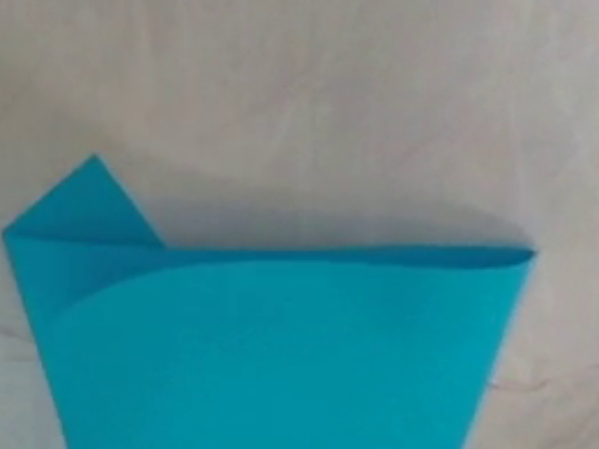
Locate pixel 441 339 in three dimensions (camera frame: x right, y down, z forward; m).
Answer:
(0.021, 0.017, 0.137)

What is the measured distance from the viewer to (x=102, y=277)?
0.342 feet

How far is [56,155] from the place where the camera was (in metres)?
0.096

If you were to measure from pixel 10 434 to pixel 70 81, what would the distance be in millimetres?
44

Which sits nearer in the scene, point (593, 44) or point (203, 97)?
point (203, 97)

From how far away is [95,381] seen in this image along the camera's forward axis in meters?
0.108

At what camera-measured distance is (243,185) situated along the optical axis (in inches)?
4.38

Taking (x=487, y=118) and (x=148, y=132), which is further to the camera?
(x=487, y=118)

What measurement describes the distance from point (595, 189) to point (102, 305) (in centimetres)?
8.1

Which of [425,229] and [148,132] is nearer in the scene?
[148,132]

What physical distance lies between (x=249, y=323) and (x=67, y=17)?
4.5 centimetres

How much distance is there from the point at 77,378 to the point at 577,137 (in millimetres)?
81

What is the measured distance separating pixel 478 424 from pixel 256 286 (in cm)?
6.1

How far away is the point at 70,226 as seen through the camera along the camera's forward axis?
100 mm

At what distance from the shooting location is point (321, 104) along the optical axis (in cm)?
11.3

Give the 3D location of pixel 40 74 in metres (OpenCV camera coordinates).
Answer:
(-0.027, -0.015, 0.092)

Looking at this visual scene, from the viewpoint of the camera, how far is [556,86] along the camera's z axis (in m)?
0.133

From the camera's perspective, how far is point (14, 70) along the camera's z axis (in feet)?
0.297

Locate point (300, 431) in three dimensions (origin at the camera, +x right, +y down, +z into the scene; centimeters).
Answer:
(0.0, 3.0, 12.8)

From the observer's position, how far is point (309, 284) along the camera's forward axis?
0.119 metres

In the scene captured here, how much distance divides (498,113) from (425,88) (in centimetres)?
1.4
